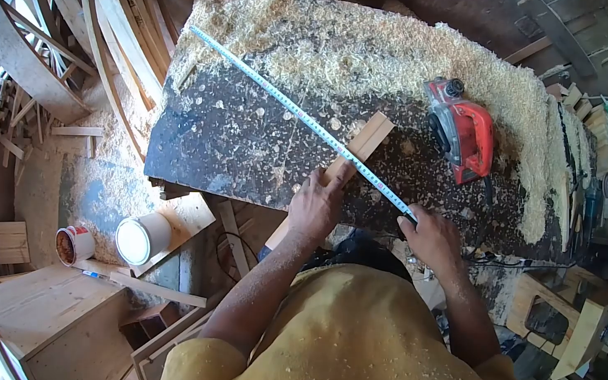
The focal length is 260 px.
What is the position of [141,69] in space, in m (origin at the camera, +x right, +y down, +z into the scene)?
(-0.603, -0.439, 0.708)

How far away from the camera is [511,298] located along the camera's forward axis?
1.344m

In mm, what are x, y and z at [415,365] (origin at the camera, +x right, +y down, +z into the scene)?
(104, 171, 186)

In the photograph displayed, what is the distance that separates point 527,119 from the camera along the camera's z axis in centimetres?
52.9

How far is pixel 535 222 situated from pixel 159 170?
1.103 metres

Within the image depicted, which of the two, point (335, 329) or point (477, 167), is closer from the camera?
point (335, 329)

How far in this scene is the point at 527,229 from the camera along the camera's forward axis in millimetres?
535

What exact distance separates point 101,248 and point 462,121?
5.441ft

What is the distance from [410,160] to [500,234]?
0.358 m

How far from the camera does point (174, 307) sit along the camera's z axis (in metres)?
1.027

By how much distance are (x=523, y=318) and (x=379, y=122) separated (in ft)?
6.377

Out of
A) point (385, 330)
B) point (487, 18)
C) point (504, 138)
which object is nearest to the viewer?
point (385, 330)

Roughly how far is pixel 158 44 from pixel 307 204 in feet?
2.523

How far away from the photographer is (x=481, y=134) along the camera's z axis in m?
0.421

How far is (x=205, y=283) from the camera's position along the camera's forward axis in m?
1.272

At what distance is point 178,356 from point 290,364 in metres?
0.175

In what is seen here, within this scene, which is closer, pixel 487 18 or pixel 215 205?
pixel 487 18

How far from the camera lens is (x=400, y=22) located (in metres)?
0.557

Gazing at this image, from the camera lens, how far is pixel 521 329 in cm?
112.1

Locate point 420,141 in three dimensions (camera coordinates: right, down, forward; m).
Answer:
(0.281, -0.121, 0.563)

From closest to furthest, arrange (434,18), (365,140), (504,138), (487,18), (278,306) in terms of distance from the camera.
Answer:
1. (278,306)
2. (365,140)
3. (504,138)
4. (487,18)
5. (434,18)

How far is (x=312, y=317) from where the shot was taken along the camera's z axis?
0.911 feet

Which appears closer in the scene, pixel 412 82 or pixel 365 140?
pixel 365 140
